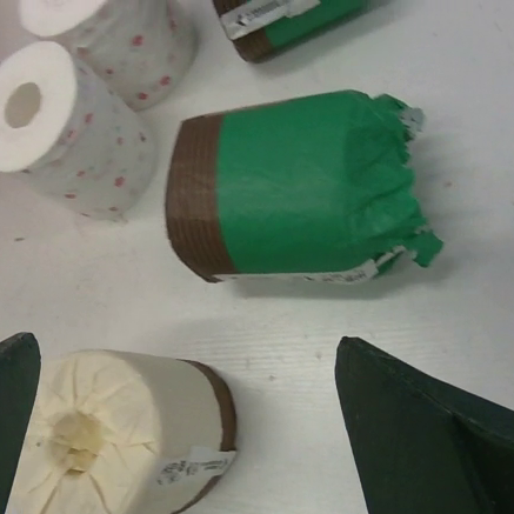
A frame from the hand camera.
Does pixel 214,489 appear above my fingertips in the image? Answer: No.
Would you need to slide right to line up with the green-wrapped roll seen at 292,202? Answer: Yes.
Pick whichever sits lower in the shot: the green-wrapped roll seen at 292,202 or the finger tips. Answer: The finger tips.
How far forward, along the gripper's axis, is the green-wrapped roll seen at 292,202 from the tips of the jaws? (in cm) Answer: 13.8 cm.
